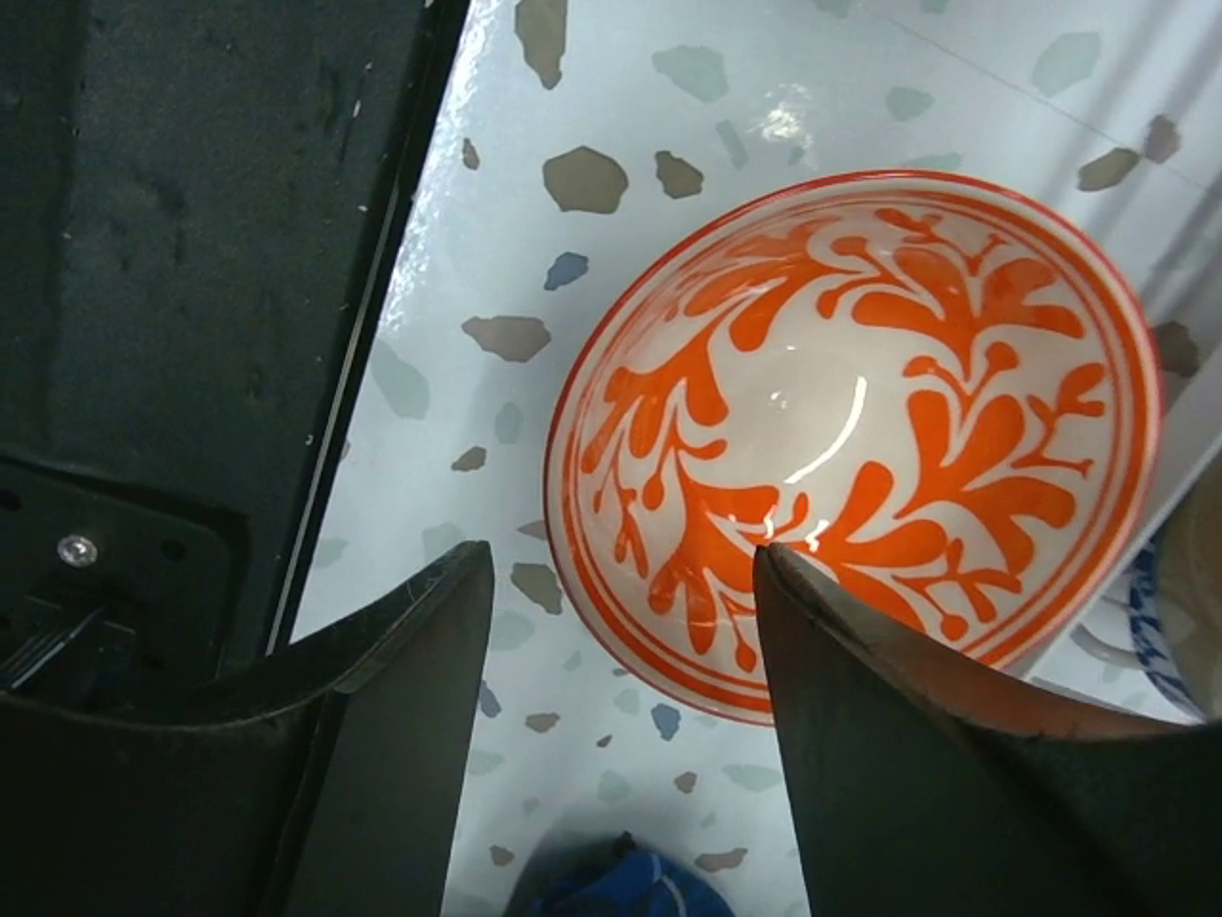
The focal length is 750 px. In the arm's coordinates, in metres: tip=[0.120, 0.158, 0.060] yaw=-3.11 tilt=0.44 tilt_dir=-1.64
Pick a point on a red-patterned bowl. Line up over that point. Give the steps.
Red-patterned bowl: pixel (888, 373)
Where the gripper would land: (617, 535)
Gap right in the picture ≈ 0.065 m
Gap up in the picture ≈ 0.026 m
Picture right, in the arm's axes = (cos(yaw), sin(yaw)) = (cos(-3.11), sin(-3.11)) = (-1.000, -0.032)
Picture up, in the arm's axes = (-sin(yaw), cos(yaw)) = (0.032, -1.000)
Move = gap right × picture right + gap up × picture up = 0.065 × (-1.000, -0.032) + 0.026 × (0.032, -1.000) = (-0.064, -0.028) m
New position = tip + move = (0.120, 0.158) + (-0.064, -0.028) = (0.056, 0.130) m
Length of the move = √((-0.064)² + (-0.028)²) = 0.070 m
Lined up to begin with (within 0.02 m)? 0.070 ≥ 0.02, so no
